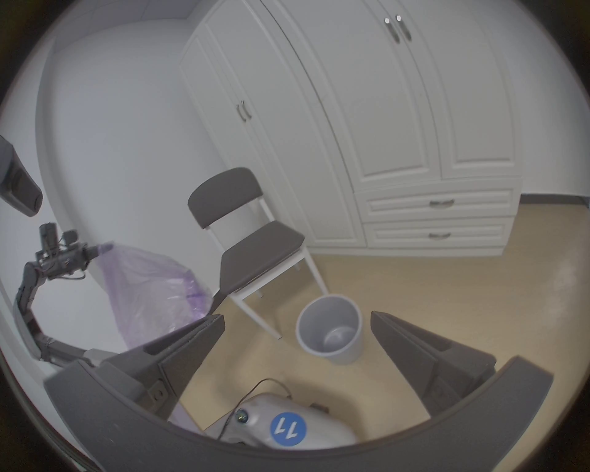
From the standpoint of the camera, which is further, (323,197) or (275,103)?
(323,197)

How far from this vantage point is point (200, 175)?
3.584 feet

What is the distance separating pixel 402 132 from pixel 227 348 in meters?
1.392

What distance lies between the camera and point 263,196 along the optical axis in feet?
3.509

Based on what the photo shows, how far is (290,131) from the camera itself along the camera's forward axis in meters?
0.680

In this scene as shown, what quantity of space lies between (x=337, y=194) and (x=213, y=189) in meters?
0.644

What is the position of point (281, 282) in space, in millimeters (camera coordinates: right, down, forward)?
(-99, 325, 1113)

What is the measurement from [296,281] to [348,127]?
92.1 cm

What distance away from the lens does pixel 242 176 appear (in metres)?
0.788

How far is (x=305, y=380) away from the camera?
1.719 feet

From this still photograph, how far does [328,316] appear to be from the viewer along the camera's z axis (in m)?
0.623

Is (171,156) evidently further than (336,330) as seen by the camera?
Yes

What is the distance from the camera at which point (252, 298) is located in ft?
3.583

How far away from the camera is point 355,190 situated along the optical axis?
721 mm

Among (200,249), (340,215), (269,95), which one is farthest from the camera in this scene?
(200,249)

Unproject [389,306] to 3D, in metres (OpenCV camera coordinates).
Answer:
(0.440, 0.324, 0.642)

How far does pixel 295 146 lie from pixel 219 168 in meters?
0.819

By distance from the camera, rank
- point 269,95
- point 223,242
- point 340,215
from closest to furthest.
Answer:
point 269,95 → point 340,215 → point 223,242

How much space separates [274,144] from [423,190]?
0.752 metres

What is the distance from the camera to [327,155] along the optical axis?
68.1cm

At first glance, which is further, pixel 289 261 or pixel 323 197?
pixel 323 197

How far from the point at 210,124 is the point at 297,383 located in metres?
1.528

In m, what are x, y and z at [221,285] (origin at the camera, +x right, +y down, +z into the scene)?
(-0.284, 0.188, 0.569)
